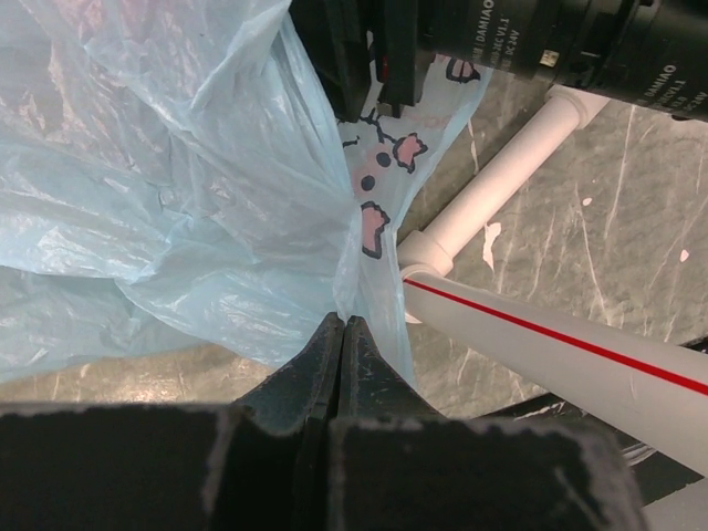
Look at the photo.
- sensor-to-floor pipe @ (607, 366) distance (mm): 122
- sensor-to-bag @ (121, 167) distance (mm): 241
- sensor-to-point (361, 352) distance (mm): 107
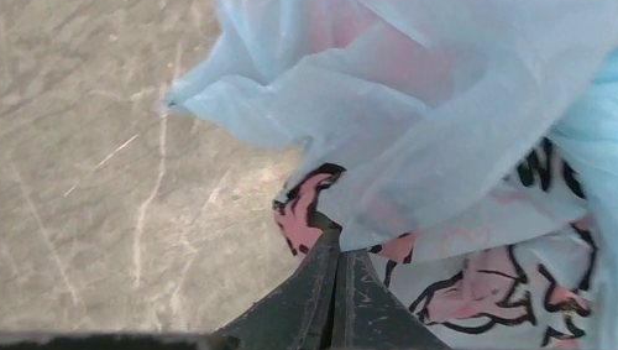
- sensor-to-point (258, 324) distance (mm): 85
- sensor-to-point (582, 4) distance (mm): 156
- sensor-to-point (228, 241) distance (mm): 298
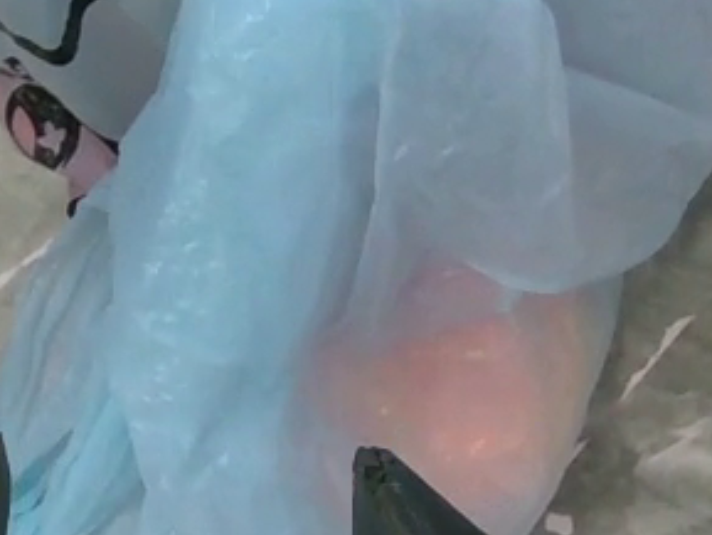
- sensor-to-peach-orange fake fruit @ (457, 398) distance (mm): 214
- sensor-to-point (518, 75) distance (mm): 169
- sensor-to-point (553, 351) distance (mm): 228
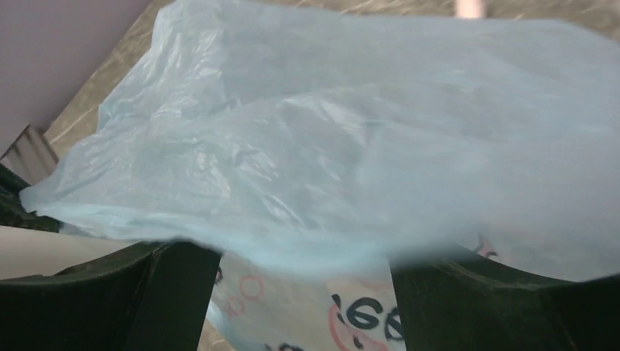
- sensor-to-point (77, 276) distance (mm): 65
- sensor-to-point (69, 35) distance (mm): 496
- sensor-to-point (466, 266) distance (mm): 79
